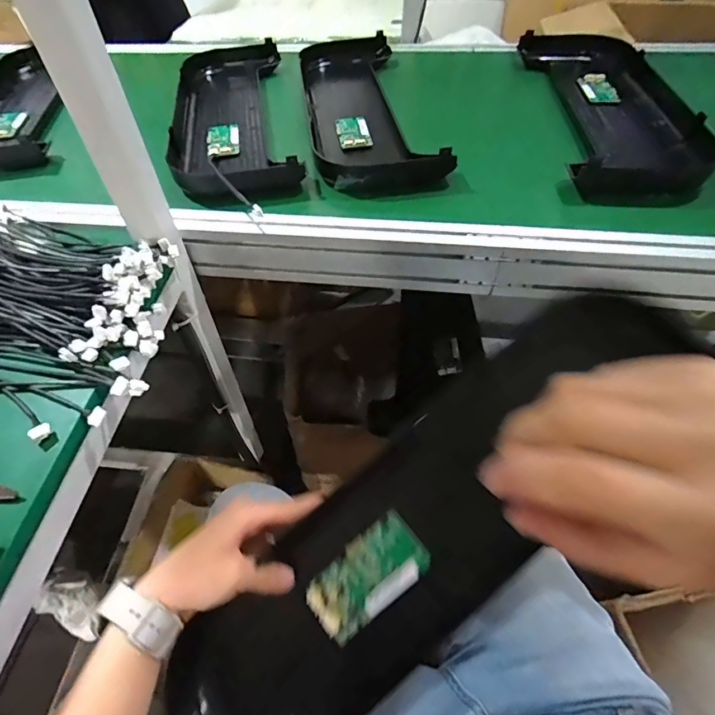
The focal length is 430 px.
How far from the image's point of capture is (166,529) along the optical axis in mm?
992

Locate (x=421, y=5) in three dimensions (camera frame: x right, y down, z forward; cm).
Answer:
(13.1, -73.0, 85.6)

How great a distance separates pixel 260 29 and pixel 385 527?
3.933 feet

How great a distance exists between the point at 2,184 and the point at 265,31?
2.447 feet

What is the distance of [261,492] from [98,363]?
294 millimetres

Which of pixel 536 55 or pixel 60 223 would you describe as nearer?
pixel 60 223

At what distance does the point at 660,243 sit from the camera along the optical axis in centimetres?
49.4

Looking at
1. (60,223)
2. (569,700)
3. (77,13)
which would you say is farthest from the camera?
(60,223)

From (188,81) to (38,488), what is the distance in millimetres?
745

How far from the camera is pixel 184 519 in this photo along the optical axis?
102.1 centimetres

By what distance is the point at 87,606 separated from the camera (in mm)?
857

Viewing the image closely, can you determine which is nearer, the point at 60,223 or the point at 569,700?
the point at 569,700

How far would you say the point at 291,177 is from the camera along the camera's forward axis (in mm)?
553

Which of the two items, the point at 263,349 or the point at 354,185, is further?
the point at 263,349

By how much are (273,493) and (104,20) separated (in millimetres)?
1336

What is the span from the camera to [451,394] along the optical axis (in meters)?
1.031

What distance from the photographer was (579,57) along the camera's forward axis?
785mm

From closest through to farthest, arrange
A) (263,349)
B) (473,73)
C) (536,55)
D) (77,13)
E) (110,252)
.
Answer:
(77,13) → (110,252) → (536,55) → (473,73) → (263,349)

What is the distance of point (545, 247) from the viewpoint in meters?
0.500

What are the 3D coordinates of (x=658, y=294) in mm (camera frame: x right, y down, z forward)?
(361, -77, 531)

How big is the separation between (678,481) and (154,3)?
160.5cm

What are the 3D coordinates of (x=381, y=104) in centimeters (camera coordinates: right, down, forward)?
(4.0, -42.4, 69.8)

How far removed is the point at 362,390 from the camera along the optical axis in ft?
3.873
